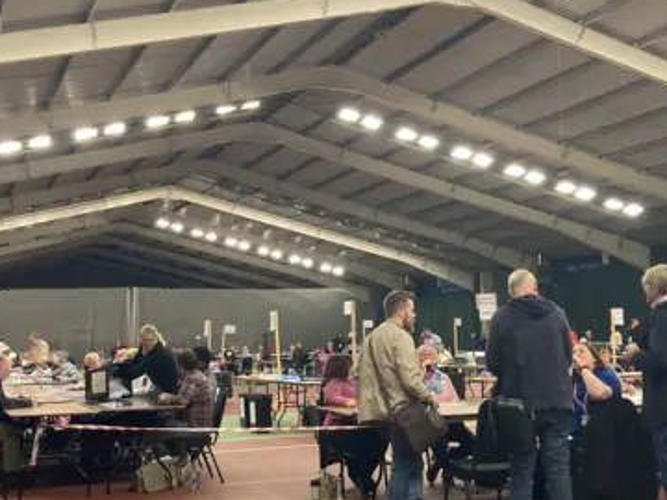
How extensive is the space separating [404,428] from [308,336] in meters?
31.0

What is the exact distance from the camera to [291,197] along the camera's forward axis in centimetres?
2648

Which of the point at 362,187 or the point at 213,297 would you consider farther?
the point at 213,297

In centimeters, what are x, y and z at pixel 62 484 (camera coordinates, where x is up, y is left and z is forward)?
(-204, 236, 855)

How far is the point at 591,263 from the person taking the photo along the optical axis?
28905mm

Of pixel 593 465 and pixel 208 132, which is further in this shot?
pixel 208 132

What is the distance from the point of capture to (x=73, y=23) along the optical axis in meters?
11.2

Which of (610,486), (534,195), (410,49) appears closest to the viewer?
(610,486)

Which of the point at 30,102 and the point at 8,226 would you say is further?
the point at 8,226

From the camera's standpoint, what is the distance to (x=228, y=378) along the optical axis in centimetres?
1328

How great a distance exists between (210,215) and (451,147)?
1360cm

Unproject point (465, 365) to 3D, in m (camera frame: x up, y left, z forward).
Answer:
(-2.15, -2.46, 18.06)

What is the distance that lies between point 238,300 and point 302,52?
2068 cm

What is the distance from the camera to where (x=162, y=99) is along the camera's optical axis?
15.7 m

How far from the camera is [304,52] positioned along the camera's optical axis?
617 inches

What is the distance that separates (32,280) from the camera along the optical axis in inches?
1612

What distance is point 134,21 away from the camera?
1140 cm

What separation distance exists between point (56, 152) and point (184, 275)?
23.5m

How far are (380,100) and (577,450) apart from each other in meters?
12.1

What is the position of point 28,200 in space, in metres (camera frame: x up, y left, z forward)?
(1.18, 7.37, 23.99)

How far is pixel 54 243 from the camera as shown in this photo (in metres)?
33.6

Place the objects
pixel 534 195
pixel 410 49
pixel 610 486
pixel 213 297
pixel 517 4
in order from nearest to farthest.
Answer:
pixel 610 486 → pixel 517 4 → pixel 410 49 → pixel 534 195 → pixel 213 297

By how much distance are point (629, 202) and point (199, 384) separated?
16.0 metres
